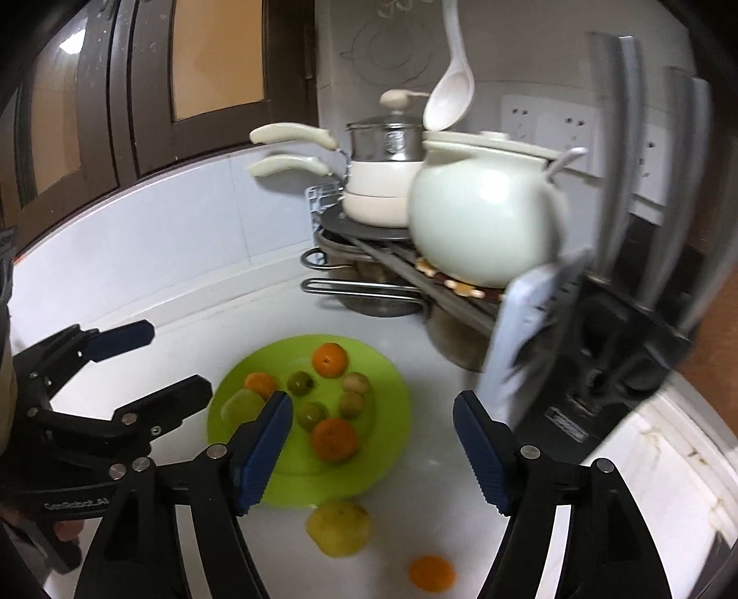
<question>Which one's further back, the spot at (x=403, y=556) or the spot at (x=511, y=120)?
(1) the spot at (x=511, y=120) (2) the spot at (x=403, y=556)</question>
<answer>1</answer>
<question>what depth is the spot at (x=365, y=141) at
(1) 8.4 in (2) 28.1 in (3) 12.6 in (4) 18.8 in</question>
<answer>3</answer>
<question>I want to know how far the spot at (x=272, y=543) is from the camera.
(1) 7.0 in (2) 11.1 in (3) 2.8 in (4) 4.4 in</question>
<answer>1</answer>
